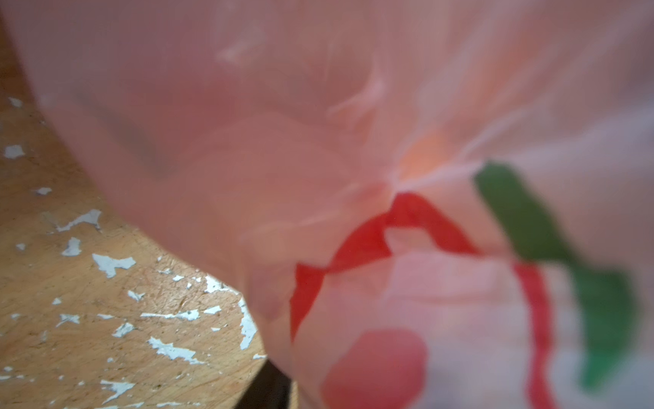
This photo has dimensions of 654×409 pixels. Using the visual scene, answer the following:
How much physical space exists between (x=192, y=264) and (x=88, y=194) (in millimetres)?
57

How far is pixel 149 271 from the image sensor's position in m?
0.148

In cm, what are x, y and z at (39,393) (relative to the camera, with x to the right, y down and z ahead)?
(-14.8, 9.2, 14.2)

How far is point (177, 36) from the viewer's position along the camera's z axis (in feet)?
0.415

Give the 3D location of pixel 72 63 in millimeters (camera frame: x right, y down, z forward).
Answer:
(-108, -57, 116)

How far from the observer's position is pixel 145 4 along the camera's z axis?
11.9cm

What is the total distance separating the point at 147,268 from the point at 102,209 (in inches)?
1.41

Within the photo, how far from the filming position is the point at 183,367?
170mm

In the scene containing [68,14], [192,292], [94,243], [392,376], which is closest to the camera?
[392,376]

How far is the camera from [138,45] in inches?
4.83

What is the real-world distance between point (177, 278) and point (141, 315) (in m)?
0.026

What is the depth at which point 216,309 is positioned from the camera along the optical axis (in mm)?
169

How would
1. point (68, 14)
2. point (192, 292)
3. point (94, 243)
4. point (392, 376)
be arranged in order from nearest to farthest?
point (392, 376)
point (68, 14)
point (94, 243)
point (192, 292)

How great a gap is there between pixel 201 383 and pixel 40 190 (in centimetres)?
13.8

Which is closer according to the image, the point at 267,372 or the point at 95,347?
the point at 267,372

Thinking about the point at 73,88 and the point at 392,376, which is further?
the point at 73,88

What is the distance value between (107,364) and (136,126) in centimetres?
12.5

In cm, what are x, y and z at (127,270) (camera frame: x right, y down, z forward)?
(-10.6, 3.3, 14.3)

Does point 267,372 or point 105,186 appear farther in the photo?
point 105,186

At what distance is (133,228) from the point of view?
0.140m

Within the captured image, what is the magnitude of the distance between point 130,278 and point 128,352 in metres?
0.044

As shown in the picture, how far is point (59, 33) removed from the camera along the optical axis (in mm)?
112

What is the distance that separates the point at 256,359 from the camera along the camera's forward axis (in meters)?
0.190
